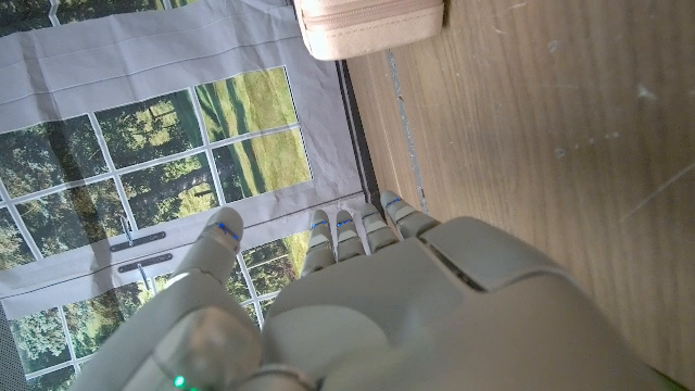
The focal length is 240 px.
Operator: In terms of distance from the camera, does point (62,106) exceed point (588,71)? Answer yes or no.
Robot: Yes.
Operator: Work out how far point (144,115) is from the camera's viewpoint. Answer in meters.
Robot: 0.493 metres.
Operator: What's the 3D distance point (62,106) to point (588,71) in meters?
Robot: 0.754 metres.
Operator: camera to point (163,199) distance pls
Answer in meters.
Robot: 0.513 metres.
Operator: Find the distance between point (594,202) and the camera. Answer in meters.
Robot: 0.110 metres.
